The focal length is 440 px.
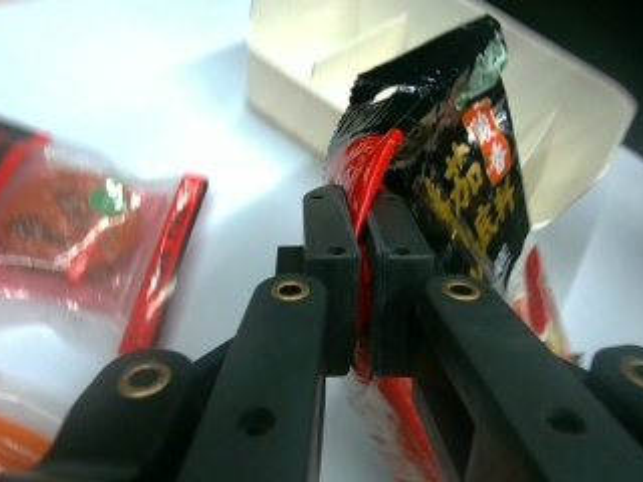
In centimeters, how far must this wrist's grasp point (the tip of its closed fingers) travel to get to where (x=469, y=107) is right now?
7.2

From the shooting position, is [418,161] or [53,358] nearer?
[418,161]

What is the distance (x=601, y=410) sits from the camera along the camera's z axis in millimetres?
51

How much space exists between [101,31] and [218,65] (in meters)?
0.088

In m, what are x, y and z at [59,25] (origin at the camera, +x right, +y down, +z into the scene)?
(-0.192, -0.158, 0.317)

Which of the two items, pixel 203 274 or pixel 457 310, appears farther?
pixel 203 274

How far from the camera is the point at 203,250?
0.777 ft

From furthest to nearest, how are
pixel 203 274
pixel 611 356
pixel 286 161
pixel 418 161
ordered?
pixel 286 161 > pixel 203 274 > pixel 418 161 > pixel 611 356

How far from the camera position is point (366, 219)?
102 mm

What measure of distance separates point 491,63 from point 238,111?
8.02 inches

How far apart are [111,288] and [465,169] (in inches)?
6.27

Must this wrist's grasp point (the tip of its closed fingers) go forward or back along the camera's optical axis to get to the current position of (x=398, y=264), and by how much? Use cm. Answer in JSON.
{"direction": "back", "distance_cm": 2.5}

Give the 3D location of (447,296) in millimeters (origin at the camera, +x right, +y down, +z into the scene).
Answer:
(21, 9, 74)

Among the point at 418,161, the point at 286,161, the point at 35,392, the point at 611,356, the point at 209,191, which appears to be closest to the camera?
the point at 611,356

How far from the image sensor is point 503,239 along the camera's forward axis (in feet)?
0.523

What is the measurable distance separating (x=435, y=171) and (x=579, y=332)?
0.207 meters

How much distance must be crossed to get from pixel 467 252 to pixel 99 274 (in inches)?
6.20

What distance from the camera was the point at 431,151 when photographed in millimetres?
136

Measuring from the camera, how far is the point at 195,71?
328mm

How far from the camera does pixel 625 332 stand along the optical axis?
28.9 cm

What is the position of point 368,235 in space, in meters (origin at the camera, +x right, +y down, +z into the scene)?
(0.011, -0.001, 0.097)

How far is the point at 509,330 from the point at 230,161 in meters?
0.242

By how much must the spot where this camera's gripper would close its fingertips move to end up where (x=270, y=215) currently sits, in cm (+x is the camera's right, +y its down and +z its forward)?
(-3.5, -1.1, 15.6)

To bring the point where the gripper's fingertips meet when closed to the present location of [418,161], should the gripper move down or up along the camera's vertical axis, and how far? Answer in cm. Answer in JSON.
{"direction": "up", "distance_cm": 2.0}

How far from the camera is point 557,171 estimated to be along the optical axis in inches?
12.04

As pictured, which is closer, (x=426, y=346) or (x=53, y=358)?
(x=426, y=346)

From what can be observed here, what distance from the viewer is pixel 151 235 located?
218mm
